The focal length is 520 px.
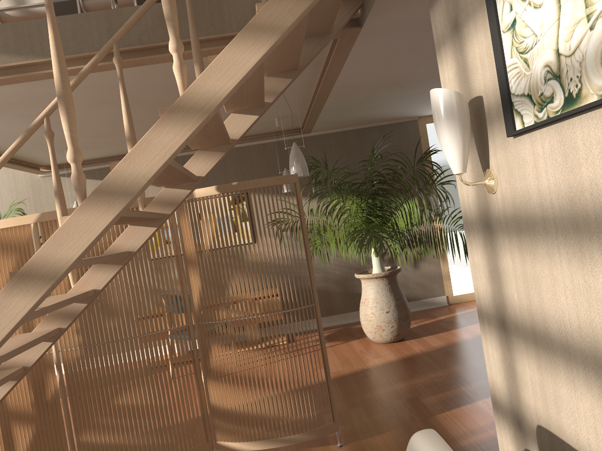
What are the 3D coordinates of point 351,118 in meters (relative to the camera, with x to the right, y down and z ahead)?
(0.57, -1.21, 5.87)

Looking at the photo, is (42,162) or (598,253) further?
(42,162)

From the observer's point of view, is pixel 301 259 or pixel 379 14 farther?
pixel 301 259

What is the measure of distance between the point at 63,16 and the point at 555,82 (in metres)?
2.67

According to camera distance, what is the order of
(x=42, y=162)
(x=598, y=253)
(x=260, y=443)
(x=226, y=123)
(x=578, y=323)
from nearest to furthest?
1. (x=598, y=253)
2. (x=578, y=323)
3. (x=226, y=123)
4. (x=260, y=443)
5. (x=42, y=162)

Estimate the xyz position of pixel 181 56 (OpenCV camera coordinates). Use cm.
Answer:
(-43, -62, 190)

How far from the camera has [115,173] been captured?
73.2 inches

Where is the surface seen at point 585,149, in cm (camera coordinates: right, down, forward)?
(63, -17, 116)

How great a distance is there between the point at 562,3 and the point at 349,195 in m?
3.96

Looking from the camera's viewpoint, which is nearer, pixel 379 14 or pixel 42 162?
pixel 379 14

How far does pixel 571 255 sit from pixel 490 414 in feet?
7.42

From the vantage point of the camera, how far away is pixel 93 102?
3.87 meters

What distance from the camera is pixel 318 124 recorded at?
5898 mm

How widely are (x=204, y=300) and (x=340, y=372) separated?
1.94 meters

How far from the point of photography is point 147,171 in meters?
1.87

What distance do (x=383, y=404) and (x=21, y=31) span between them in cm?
323

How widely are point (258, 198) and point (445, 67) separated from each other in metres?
1.41

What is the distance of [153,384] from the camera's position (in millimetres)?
2993

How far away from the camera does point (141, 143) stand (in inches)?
73.5

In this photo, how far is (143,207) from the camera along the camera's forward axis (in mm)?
2798

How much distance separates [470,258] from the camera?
76.0 inches

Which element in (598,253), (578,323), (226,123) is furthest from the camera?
(226,123)

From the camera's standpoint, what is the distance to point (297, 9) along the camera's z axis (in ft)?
6.25
